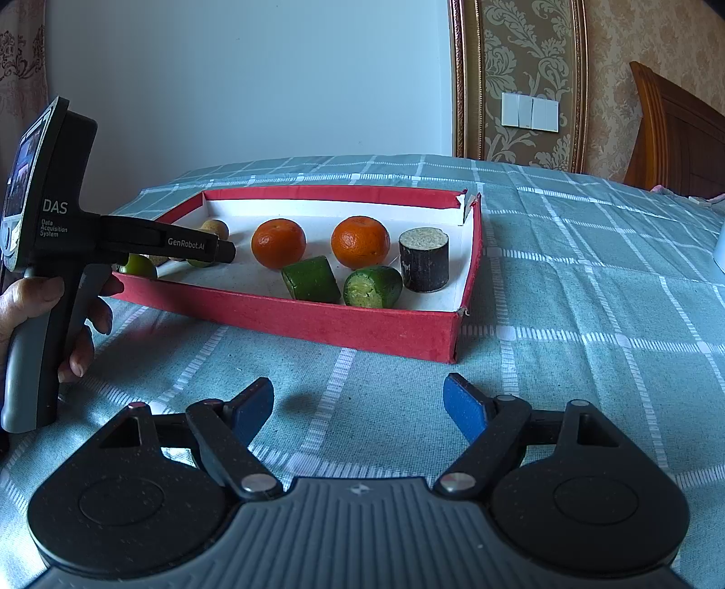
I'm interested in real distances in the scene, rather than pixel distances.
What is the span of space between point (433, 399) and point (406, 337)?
35 mm

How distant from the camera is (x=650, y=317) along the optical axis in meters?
0.191

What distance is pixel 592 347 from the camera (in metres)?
0.176

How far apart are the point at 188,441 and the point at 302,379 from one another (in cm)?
9.6

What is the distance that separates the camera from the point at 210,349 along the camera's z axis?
20.0cm

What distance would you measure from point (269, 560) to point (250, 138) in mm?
957

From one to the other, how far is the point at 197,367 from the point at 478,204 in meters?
0.254

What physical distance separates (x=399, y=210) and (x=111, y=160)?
1.022 m

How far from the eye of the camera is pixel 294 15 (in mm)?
616

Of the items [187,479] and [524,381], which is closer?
[187,479]

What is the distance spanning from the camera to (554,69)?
61.8cm

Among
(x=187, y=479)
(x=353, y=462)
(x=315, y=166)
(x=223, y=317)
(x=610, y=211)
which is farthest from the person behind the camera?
(x=315, y=166)

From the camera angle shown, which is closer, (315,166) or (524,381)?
(524,381)

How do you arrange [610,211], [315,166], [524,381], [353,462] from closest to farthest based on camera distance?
[353,462]
[524,381]
[610,211]
[315,166]

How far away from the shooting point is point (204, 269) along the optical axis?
0.280 metres

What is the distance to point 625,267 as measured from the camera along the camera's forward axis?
251 millimetres

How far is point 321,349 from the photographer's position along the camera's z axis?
0.638 ft

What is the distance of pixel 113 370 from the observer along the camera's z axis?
184 millimetres

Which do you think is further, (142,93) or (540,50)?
(142,93)

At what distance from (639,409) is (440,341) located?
0.126 metres

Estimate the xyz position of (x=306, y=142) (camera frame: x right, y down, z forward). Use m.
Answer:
(-0.141, -0.425, 0.827)

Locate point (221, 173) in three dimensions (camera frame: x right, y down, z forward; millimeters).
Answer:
(-285, -265, 626)

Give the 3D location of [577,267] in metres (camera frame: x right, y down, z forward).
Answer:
(0.189, -0.030, 0.251)
